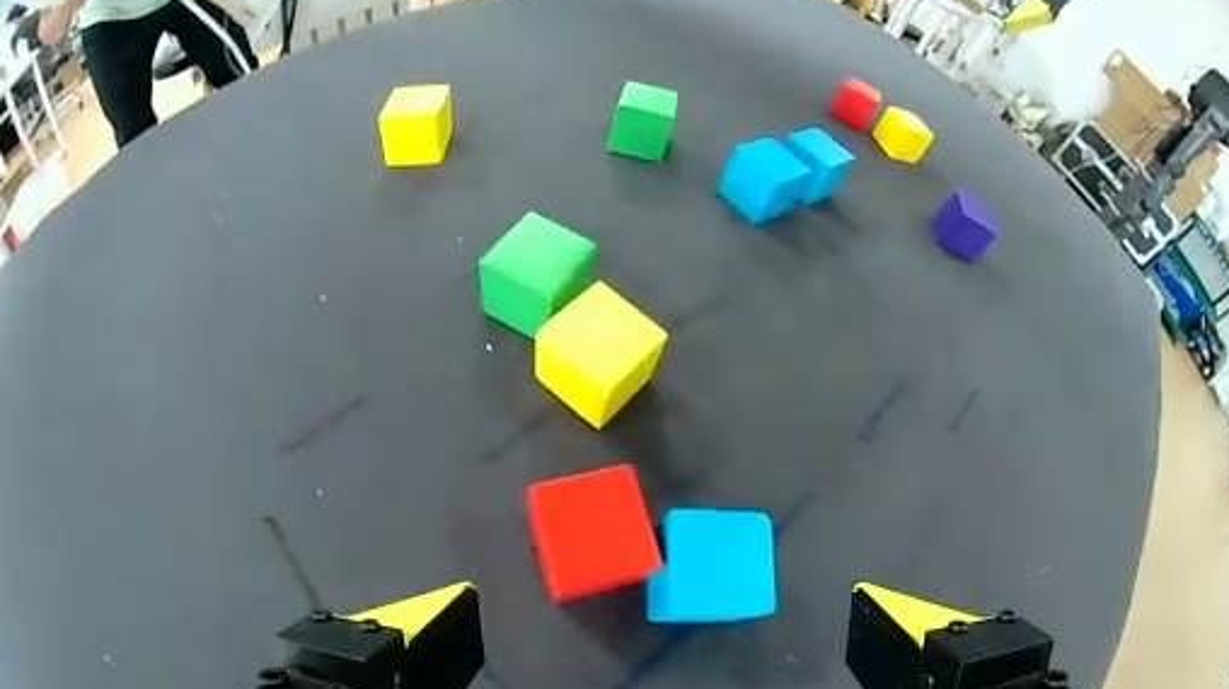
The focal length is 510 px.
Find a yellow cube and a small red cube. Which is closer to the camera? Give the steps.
Yellow cube: pixel (601, 346), depth: about 15.3 cm
Small red cube: pixel (589, 520), depth: about 12.9 cm
Compare the depths: 12.9 < 15.3
Closer to the camera: small red cube
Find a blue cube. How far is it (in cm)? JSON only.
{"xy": [719, 552], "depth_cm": 13.4}
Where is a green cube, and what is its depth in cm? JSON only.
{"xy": [540, 262], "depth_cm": 16.1}
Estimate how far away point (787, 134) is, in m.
0.291
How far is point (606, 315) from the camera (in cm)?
15.8
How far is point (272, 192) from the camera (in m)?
0.179
